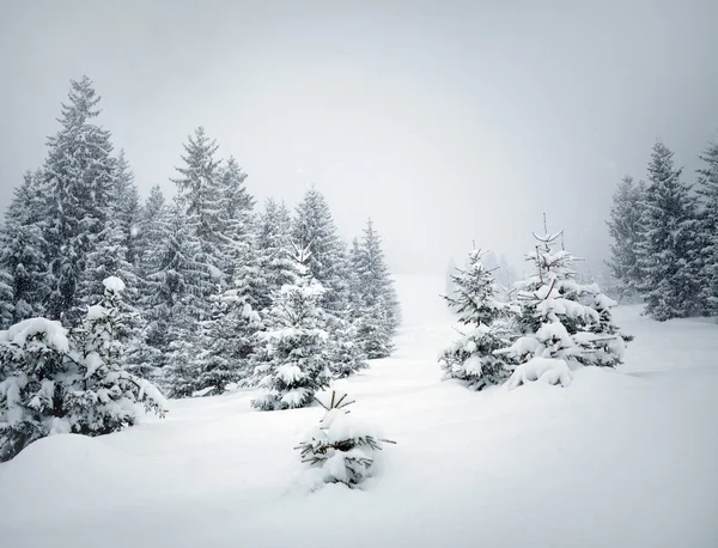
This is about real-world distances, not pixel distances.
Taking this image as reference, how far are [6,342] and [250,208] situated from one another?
3030cm

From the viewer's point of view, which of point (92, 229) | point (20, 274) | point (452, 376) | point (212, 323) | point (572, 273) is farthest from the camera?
point (92, 229)

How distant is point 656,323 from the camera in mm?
22906

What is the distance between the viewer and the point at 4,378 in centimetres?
591

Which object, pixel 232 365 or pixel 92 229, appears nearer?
pixel 232 365

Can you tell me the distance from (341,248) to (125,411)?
2656 centimetres

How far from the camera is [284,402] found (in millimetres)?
9172

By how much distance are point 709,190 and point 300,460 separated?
31.5 m

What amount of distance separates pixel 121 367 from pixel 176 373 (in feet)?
35.5

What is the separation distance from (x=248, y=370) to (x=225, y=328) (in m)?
2.34

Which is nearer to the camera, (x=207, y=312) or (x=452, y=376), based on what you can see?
(x=452, y=376)

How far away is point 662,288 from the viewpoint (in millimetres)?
23516

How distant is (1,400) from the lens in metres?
5.56

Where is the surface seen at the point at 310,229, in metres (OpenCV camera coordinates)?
(-3.92, -3.63, 27.28)

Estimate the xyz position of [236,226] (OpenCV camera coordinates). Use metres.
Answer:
(-9.41, -3.63, 25.89)

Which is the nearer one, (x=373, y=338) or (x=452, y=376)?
(x=452, y=376)

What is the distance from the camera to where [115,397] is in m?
6.65

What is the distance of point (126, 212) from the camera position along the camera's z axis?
99.1ft

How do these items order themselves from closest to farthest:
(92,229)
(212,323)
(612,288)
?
(212,323), (92,229), (612,288)

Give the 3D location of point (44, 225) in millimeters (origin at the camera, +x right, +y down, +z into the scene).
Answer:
(-21127, -3260, 22688)

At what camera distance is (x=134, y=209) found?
3114 centimetres

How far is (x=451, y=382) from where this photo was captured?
1089cm

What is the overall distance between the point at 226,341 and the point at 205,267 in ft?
44.5
